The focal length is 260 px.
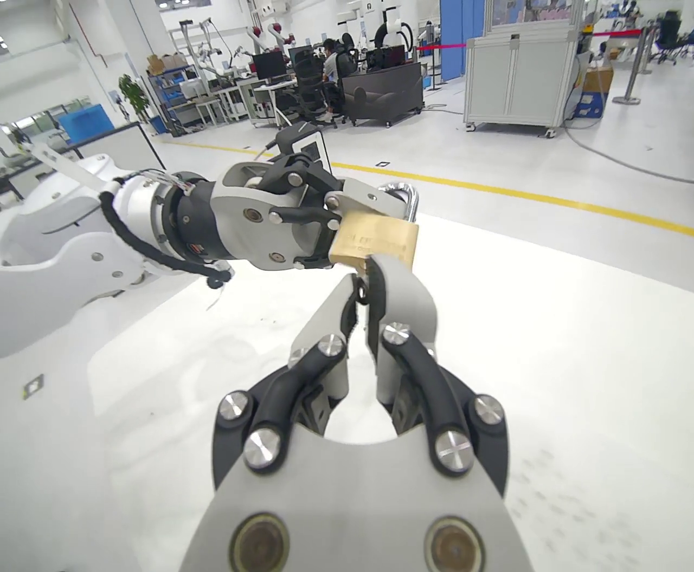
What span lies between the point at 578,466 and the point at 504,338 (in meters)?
0.131

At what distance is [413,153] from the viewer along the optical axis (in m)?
2.648

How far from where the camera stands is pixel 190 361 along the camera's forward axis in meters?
0.362

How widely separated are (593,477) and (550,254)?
0.288 metres

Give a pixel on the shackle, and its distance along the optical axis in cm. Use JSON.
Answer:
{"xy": [405, 195], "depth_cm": 17.1}

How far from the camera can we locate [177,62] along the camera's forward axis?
160.20 inches

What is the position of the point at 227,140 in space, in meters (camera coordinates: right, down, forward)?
(-2.100, -2.181, 4.139)

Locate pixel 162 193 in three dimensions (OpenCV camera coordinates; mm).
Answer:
(-128, -53, 165)

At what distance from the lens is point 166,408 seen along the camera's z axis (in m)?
0.313

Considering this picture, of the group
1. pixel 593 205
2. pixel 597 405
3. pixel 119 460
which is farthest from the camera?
pixel 593 205

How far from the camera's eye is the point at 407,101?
3.476 metres

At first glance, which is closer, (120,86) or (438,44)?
(120,86)

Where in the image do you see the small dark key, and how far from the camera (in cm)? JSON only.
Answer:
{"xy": [358, 290], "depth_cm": 11.7}

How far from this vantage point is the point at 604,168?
1.848 m

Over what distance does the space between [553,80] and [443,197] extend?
158.8 centimetres

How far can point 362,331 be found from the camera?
1.132ft

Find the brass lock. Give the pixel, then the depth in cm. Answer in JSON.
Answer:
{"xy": [374, 242], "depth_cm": 14.6}

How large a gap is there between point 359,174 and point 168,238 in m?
2.459

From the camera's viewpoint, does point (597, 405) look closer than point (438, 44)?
Yes

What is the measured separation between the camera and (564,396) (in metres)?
0.242
